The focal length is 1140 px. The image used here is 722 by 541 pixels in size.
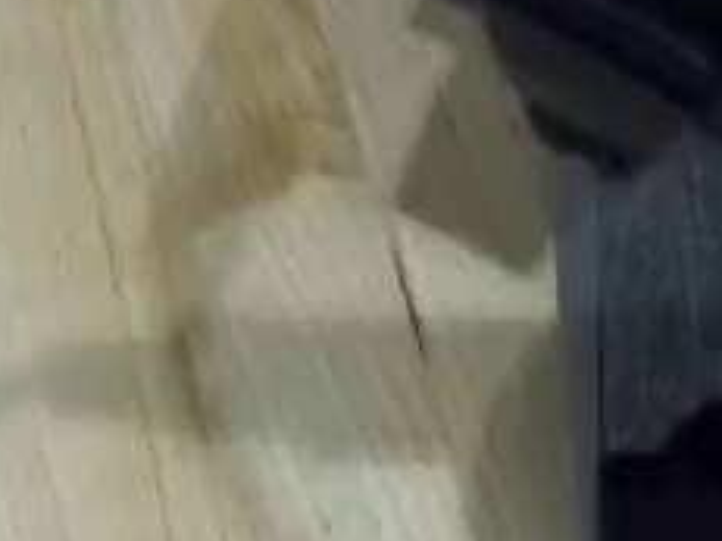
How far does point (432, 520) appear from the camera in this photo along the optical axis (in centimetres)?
27.0

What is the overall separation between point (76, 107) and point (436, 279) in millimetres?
97

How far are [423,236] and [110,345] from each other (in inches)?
3.08

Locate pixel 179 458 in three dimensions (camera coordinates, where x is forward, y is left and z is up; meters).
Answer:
(0.279, 0.042, -0.044)

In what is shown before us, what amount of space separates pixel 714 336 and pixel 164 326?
0.135 metres

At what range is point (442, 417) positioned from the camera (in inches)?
10.75

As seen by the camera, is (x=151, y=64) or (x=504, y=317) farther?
(x=151, y=64)

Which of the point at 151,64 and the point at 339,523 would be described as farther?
the point at 151,64

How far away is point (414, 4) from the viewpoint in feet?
0.952

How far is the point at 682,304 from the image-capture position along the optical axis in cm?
21.6

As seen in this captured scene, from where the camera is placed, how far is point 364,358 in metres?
0.278

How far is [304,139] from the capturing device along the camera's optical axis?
28.8cm

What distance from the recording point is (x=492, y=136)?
0.925 feet

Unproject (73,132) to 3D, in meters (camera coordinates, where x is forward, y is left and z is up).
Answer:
(0.295, 0.068, 0.033)

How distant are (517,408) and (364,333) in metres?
0.041

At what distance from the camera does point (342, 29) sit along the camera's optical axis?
0.291 m

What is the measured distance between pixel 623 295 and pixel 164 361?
116mm

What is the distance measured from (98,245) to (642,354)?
138 mm

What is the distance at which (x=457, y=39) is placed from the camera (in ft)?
0.943

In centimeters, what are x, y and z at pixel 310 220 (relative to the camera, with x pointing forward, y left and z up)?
(28.5, 1.1, 1.2)
